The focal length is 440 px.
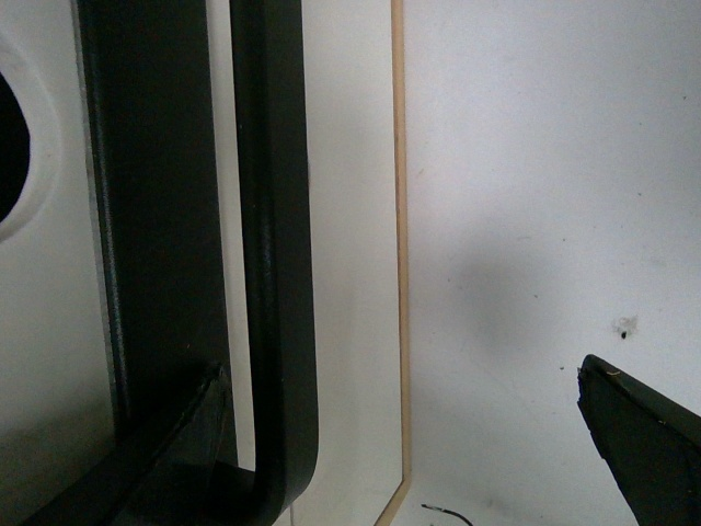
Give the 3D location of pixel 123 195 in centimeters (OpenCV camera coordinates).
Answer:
(-4.1, -1.3, 7.9)

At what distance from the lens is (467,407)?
0.761 ft

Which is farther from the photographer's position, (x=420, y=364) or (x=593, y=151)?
(x=420, y=364)

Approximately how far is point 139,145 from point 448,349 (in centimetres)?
18.9

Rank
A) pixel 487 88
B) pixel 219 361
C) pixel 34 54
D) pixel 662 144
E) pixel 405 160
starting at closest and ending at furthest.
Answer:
pixel 34 54 < pixel 219 361 < pixel 662 144 < pixel 487 88 < pixel 405 160

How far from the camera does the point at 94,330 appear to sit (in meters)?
0.081

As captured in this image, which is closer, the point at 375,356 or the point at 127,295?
the point at 127,295

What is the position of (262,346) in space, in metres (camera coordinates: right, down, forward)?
(-0.017, 0.015, 0.085)

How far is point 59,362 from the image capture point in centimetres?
7.6

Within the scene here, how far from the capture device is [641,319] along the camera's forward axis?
0.189m

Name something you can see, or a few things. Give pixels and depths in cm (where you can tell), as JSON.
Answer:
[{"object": "handle", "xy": [275, 273], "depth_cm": 8.3}, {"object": "dark notch", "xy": [9, 144]}]

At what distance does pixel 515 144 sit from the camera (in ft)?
0.666

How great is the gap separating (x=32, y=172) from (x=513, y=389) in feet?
0.701

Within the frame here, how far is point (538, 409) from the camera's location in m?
0.214

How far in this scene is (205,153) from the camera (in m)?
0.094

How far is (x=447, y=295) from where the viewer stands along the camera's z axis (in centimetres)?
22.9

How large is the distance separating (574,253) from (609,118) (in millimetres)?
59

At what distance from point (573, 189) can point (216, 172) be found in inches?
6.42
